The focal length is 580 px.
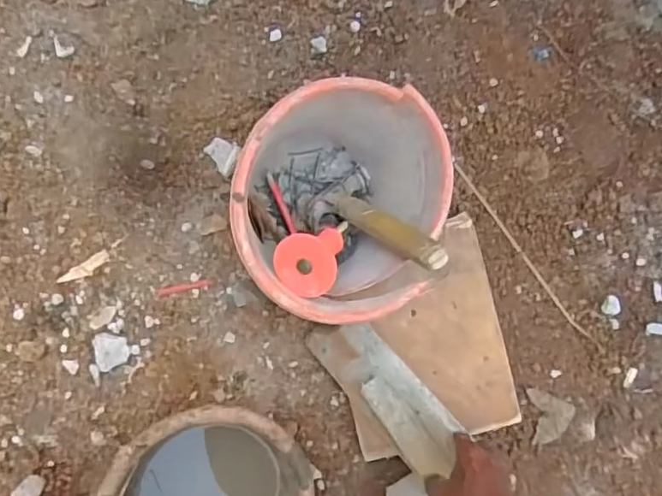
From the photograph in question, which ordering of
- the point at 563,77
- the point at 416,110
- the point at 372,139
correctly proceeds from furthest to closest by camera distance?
the point at 563,77
the point at 372,139
the point at 416,110

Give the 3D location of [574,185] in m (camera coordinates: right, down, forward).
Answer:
(0.384, -0.099, 0.914)

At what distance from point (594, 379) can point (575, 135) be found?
388mm

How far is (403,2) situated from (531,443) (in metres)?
0.712

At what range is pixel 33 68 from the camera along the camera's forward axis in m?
0.819

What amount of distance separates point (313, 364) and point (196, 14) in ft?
1.785

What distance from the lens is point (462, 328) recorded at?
849 millimetres

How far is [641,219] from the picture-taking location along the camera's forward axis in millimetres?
928

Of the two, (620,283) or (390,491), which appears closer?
(390,491)

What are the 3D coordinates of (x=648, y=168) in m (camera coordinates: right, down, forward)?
(0.505, -0.127, 0.919)

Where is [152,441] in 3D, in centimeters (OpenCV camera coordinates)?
(-20.9, 22.6, 67.5)

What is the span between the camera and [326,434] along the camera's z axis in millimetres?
866

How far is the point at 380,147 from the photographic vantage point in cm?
79.6

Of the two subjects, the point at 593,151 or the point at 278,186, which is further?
the point at 593,151

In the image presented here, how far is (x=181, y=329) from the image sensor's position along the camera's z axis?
0.835 meters

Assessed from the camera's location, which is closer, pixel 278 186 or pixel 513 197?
pixel 278 186

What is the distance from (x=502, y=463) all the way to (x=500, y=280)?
0.346m

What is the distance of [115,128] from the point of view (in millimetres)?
835

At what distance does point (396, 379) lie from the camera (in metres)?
0.789

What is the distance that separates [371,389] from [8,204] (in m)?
0.565

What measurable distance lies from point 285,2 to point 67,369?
0.625 m

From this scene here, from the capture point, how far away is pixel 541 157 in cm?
91.1

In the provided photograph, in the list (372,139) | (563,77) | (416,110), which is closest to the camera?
(416,110)
